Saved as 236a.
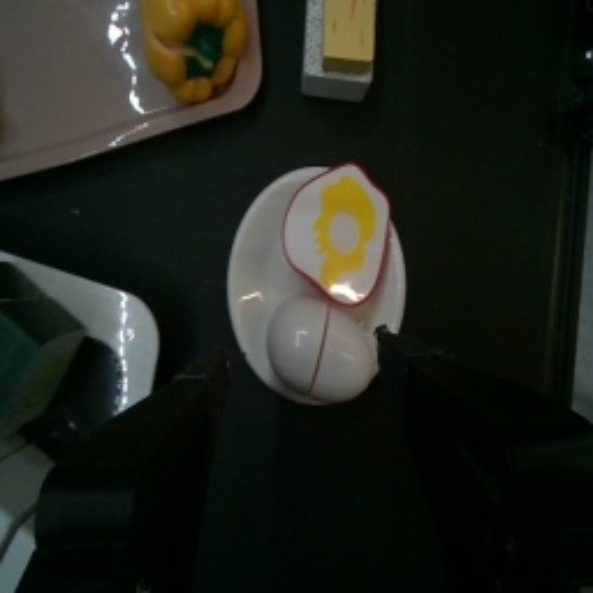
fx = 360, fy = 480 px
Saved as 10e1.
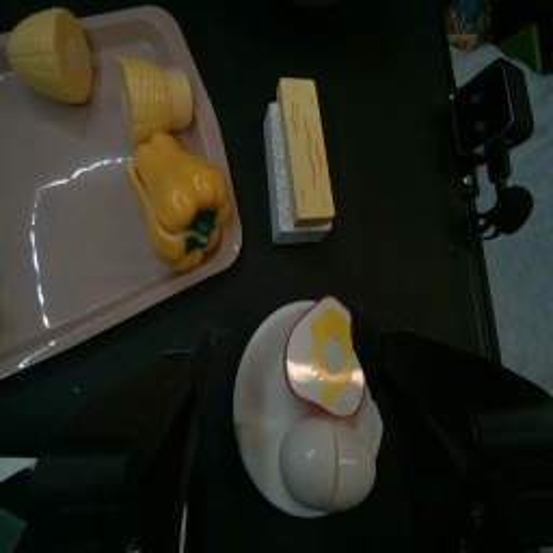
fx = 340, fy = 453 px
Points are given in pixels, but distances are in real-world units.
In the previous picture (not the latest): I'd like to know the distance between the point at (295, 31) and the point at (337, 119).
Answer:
~1.7 in
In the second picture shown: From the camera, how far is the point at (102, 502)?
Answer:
~2.7 in
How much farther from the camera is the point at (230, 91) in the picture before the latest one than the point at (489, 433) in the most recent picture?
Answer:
4.6 in
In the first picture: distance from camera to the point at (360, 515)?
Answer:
~8.2 in
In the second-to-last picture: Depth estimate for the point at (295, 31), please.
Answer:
~7.8 in
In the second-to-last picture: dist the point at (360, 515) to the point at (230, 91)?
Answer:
~7.5 in
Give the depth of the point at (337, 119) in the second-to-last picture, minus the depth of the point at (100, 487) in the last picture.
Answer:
5.2 in
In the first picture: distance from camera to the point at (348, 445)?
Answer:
~8.1 in
